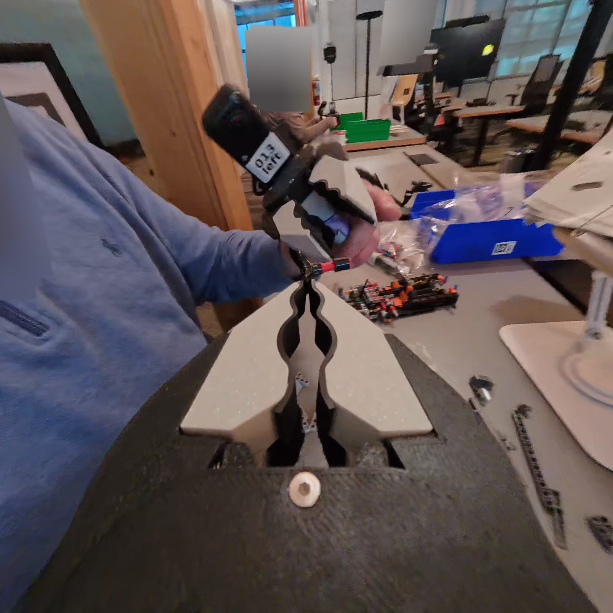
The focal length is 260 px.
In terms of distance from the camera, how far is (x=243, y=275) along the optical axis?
43.0cm

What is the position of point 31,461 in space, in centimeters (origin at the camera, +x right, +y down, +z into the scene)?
(-21.2, 12.0, 20.3)

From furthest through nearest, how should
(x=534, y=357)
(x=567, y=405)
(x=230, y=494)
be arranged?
(x=534, y=357)
(x=567, y=405)
(x=230, y=494)

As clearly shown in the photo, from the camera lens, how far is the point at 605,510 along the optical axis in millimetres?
254

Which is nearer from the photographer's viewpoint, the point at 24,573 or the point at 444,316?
the point at 24,573

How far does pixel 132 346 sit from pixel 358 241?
0.901ft

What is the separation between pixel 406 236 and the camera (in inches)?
26.50

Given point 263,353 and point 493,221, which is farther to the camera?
point 493,221

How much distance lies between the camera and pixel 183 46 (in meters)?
0.538

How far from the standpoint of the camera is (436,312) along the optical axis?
0.493 metres

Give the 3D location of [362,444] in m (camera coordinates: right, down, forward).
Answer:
(0.015, 0.036, 0.068)

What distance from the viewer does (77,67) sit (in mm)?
2440

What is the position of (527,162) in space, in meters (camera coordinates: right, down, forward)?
(2.307, -1.509, 2.746)

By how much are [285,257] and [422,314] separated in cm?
29.3

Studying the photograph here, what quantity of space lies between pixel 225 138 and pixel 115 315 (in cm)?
22.0

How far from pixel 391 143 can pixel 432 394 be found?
2.040 metres

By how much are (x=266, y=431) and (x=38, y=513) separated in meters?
0.268

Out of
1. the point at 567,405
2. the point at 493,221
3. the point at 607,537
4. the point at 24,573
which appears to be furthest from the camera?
the point at 493,221

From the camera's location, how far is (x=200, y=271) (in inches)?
17.73

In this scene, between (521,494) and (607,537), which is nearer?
(521,494)

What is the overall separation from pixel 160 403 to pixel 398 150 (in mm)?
1975

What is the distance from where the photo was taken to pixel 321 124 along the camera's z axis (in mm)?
2028

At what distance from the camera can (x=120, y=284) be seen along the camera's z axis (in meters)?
0.307
